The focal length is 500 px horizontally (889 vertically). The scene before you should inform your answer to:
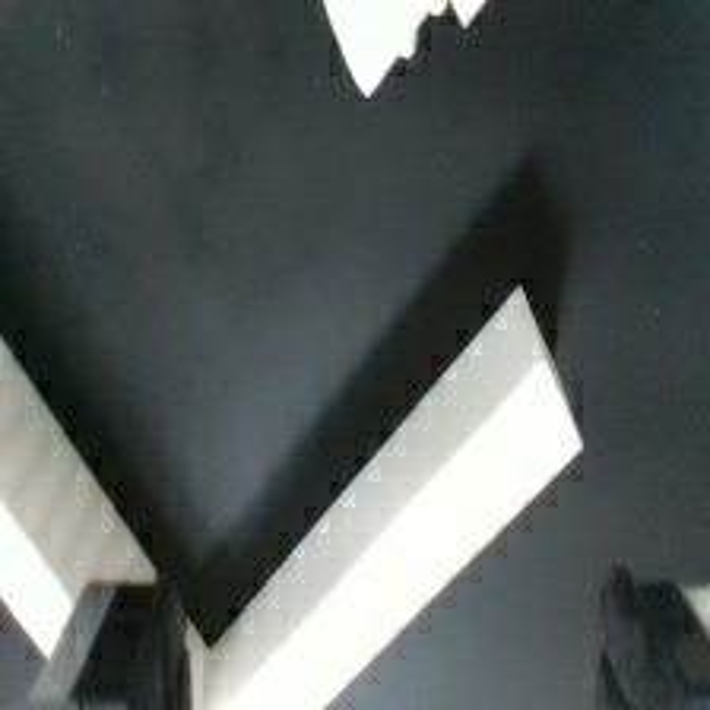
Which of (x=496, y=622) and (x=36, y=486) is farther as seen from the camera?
(x=496, y=622)

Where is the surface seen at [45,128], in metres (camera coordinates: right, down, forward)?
(-0.100, -0.040, 0.160)

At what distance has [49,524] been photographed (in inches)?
6.58

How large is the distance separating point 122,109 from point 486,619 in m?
0.167

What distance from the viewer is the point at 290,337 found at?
174 mm

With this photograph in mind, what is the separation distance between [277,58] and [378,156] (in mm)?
35

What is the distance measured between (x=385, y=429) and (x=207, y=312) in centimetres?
6.7

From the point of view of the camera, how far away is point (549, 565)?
191 mm

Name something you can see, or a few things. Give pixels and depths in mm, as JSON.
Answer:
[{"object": "board", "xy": [445, 477], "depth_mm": 150}]

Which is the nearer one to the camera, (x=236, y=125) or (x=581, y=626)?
(x=236, y=125)

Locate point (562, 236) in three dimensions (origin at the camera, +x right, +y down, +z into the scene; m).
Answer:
(0.065, -0.020, 0.160)

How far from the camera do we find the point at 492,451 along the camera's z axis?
0.481 ft

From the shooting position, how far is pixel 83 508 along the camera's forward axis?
7.02 inches

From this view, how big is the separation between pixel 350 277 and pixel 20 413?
11.5 centimetres

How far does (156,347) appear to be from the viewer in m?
0.177

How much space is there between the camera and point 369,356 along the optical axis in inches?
6.86

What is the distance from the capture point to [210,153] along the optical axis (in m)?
0.160

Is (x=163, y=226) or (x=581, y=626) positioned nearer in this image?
(x=163, y=226)
